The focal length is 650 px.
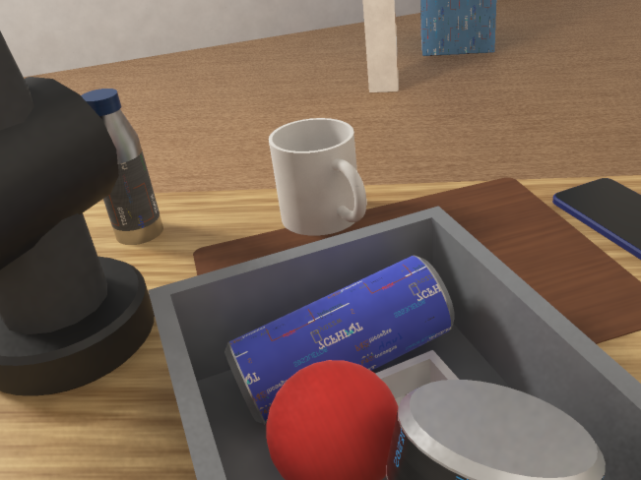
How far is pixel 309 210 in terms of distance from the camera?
56.4 cm

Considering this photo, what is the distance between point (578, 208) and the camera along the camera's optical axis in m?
0.556

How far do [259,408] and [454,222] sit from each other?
0.571ft

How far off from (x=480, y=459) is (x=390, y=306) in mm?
154

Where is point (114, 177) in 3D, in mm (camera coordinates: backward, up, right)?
(-449, 42, -138)

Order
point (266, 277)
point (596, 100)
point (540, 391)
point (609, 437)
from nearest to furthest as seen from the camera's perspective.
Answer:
1. point (609, 437)
2. point (540, 391)
3. point (266, 277)
4. point (596, 100)

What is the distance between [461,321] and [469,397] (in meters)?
0.161

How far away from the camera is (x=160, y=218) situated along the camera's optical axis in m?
0.614

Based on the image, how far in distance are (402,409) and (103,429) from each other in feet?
0.747

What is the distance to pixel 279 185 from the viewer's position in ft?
1.872

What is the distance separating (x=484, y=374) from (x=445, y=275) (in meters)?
0.072

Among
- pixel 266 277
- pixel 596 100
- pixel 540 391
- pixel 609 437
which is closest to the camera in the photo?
pixel 609 437

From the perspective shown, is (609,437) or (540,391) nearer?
(609,437)

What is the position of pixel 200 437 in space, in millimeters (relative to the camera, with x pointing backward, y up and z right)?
(-299, -89, -54)

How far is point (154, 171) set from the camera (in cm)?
222.0

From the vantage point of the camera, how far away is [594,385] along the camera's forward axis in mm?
310

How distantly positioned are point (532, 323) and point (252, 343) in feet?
0.517

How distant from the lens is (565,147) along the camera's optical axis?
81.30 inches

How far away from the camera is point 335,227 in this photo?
1.885 ft

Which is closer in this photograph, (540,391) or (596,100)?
(540,391)

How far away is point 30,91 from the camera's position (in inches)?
16.29

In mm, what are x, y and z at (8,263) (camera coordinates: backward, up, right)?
(-398, -14, -184)
